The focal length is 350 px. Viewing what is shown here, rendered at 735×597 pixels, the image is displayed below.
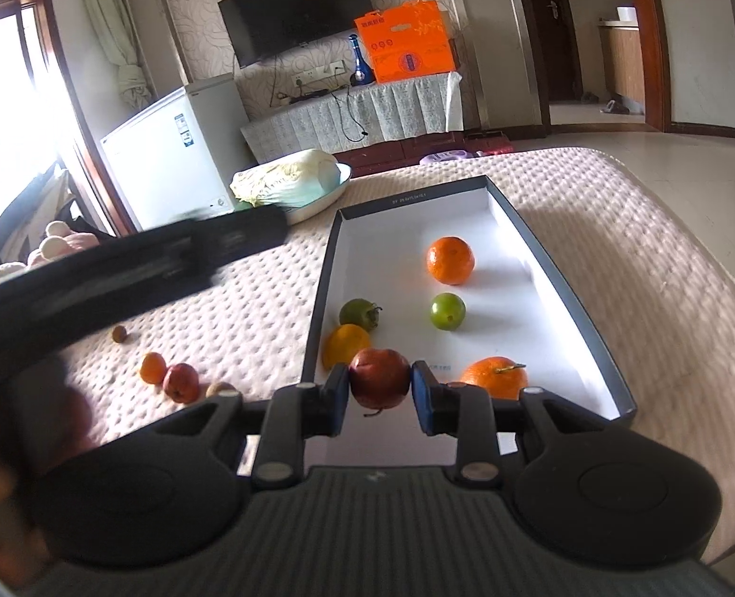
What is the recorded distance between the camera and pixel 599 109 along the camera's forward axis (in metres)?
2.156

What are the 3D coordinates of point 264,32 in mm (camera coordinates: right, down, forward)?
(-655, -1633, 1648)

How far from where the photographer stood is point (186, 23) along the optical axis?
165.0 cm

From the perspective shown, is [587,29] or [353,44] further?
[587,29]

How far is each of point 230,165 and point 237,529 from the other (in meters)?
2.133

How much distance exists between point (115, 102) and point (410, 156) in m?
2.246

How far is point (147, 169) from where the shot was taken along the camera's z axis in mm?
1760

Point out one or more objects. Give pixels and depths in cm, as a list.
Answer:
- small green fruit [447, 310]: 24.2 cm
- stemmed orange [494, 376]: 17.8 cm
- red apple [380, 383]: 12.1 cm
- red fruit [181, 382]: 26.3 cm
- yellow fruit [345, 343]: 23.7 cm
- dark green fruit [358, 313]: 26.6 cm

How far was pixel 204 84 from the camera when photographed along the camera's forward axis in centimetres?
156.7

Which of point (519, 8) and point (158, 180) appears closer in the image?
point (519, 8)

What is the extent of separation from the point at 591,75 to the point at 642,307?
11.647 ft

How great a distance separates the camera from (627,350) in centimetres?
18.9

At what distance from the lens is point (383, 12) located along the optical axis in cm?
122.5

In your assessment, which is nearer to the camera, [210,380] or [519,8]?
[210,380]

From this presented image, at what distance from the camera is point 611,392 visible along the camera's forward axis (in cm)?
14.7

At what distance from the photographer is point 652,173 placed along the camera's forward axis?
1.258 metres

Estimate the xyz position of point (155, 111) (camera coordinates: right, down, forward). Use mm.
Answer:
(-1211, -1037, 1503)

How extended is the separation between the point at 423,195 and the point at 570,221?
165 mm
